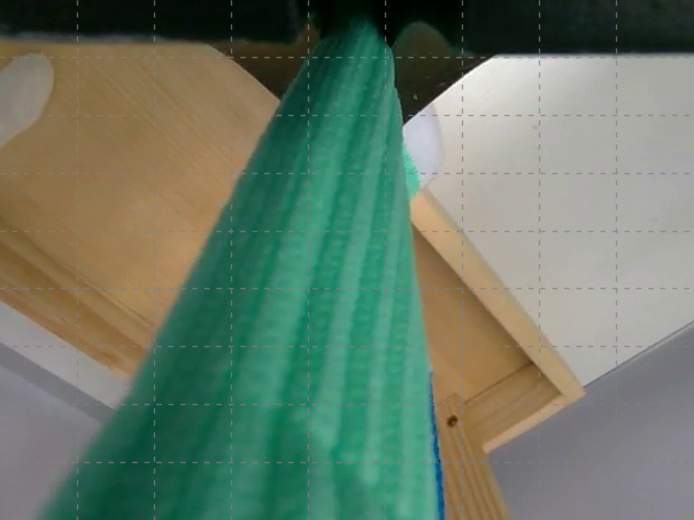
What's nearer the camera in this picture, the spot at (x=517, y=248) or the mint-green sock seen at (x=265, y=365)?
mint-green sock seen at (x=265, y=365)
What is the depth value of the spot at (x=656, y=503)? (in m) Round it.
0.51
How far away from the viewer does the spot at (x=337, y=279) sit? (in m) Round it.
0.05
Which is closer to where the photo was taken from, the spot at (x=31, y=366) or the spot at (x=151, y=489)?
spot at (x=151, y=489)
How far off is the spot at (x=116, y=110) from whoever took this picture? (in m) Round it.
0.33
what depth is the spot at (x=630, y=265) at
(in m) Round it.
0.46
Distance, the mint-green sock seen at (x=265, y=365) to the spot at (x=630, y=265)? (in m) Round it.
0.47
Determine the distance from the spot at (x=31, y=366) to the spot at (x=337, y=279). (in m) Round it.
0.47
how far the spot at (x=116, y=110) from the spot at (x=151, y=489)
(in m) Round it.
0.33
